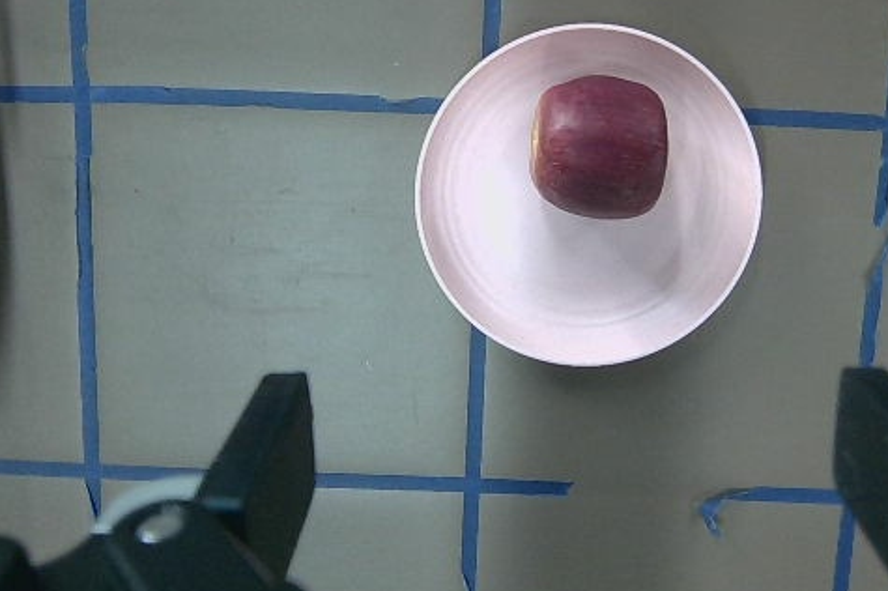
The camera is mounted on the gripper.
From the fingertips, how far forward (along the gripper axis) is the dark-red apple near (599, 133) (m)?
~0.284 meters.
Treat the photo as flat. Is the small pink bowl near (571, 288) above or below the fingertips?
Above.
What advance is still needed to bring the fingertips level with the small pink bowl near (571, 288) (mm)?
~353 millimeters.
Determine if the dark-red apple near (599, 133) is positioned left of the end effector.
No.
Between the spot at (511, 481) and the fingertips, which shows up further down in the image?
The spot at (511, 481).
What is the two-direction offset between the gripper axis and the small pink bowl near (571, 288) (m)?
Right by 0.018 meters / down by 0.100 meters.
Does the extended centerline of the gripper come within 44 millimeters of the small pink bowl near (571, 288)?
No.
